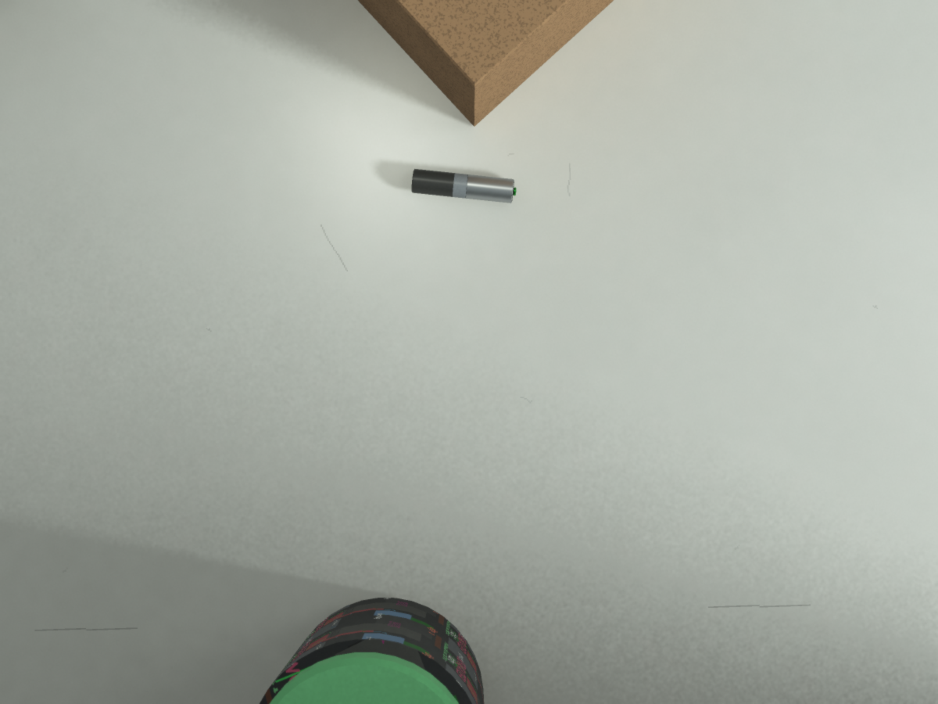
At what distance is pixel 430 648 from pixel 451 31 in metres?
0.23

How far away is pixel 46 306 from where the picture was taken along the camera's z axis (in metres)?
0.62

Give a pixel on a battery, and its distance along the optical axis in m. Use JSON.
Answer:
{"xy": [463, 185], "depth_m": 0.617}

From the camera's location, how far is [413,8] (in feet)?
1.81

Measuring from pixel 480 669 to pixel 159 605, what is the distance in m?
0.14

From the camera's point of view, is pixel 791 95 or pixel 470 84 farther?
pixel 791 95

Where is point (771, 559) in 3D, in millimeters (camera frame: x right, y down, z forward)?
(131, 90, 619)

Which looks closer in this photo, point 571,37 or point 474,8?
point 474,8

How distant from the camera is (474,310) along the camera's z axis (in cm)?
62.5

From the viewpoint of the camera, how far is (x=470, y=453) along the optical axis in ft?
2.04

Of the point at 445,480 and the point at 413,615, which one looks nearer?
the point at 413,615

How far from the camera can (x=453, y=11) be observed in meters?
0.55

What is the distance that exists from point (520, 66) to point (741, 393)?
17.0 cm

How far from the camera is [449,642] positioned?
1.828 feet

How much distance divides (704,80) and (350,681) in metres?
0.31

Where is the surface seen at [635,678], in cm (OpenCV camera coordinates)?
(7.2, 14.1, 61.7)

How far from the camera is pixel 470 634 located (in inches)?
24.32

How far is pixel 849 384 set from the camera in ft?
2.04
